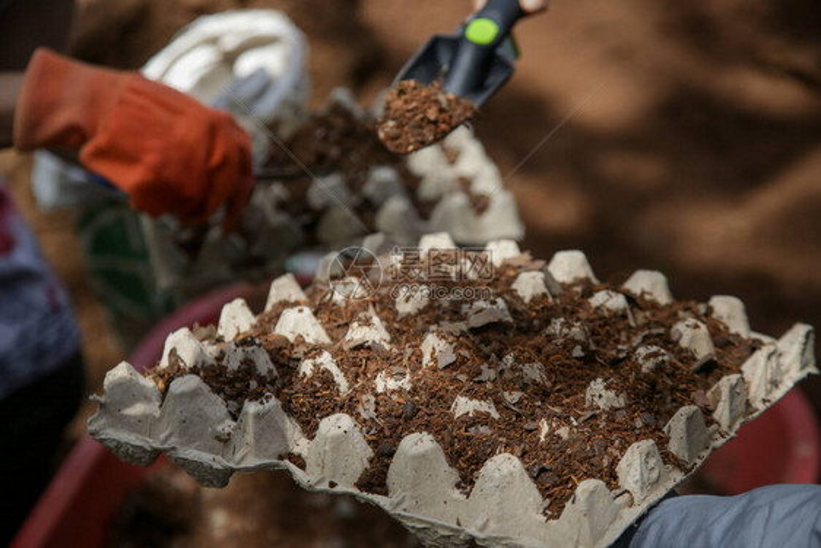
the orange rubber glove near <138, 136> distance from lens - 80.4 cm
